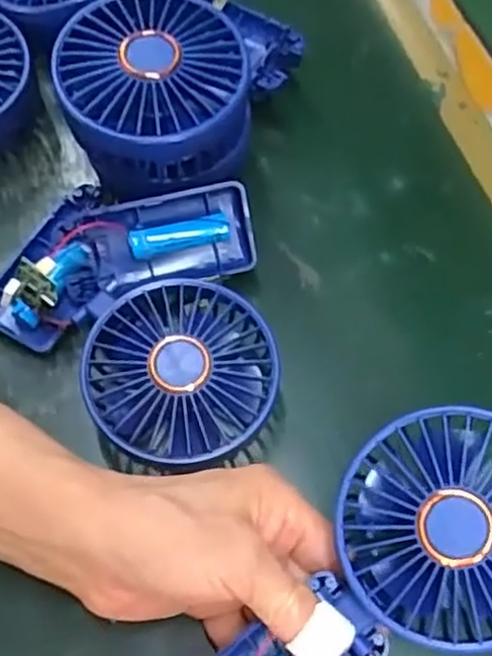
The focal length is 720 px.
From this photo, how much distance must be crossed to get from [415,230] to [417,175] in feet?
0.124

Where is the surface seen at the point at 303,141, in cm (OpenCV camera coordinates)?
(3.5, -11.0, 43.6)

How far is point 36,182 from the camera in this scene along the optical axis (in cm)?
41.5

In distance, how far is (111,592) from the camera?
0.259 m

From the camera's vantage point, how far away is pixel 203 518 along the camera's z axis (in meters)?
0.250

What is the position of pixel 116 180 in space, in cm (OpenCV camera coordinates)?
(-6.7, -7.6, 38.3)

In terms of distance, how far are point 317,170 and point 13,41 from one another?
17.9cm

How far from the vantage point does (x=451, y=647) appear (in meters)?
0.245

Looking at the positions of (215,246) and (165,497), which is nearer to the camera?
(165,497)

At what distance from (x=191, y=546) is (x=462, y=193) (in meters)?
0.269

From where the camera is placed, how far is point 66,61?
33.1 centimetres

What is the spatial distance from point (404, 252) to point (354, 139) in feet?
0.262

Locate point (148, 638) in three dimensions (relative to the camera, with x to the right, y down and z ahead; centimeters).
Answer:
(-4.4, 14.1, 31.7)

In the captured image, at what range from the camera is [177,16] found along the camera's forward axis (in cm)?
34.4

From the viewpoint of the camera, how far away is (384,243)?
39.6 cm

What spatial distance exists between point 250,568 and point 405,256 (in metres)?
0.210

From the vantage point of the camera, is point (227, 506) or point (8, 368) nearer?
point (227, 506)

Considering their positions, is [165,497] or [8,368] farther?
[8,368]

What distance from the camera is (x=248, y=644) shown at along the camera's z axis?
0.272m

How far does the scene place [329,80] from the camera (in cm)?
45.5

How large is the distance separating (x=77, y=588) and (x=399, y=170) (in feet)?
0.936
